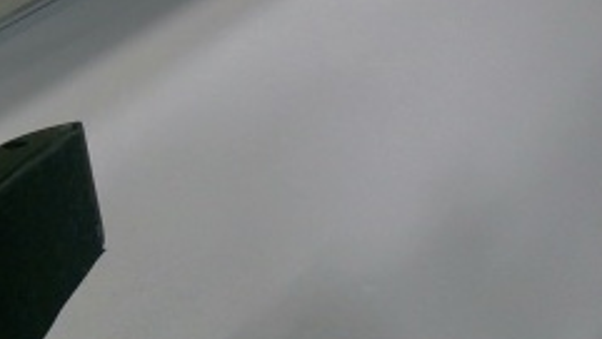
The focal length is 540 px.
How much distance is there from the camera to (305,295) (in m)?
0.149

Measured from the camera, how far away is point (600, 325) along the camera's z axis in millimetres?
140

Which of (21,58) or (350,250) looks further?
(21,58)

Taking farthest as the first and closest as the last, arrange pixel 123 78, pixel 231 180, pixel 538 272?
pixel 123 78, pixel 231 180, pixel 538 272

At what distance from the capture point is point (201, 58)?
20.0 centimetres

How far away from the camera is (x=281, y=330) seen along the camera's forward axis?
0.144 m

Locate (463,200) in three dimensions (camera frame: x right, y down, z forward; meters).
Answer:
(0.049, 0.009, 0.163)

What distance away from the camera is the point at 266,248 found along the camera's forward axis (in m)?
0.157

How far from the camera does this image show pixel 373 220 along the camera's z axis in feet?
0.526

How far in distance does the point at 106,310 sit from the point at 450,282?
94mm

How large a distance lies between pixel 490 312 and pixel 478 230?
0.97 inches

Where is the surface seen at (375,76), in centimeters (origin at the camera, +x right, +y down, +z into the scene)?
(2.7, -3.3, 19.2)

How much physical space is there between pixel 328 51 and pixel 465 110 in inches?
2.15

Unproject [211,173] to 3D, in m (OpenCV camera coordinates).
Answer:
(-0.028, 0.001, 0.172)

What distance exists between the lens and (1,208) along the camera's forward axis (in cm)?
7.3

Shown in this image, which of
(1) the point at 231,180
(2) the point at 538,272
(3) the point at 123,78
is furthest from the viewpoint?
(3) the point at 123,78

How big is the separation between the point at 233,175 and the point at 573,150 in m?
0.109

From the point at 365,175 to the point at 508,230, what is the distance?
0.045 m

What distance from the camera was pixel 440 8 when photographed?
20.9 cm

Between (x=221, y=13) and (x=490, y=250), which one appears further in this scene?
(x=221, y=13)

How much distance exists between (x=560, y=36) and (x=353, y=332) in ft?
0.450

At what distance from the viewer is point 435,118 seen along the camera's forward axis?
18.0 centimetres

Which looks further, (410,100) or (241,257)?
(410,100)
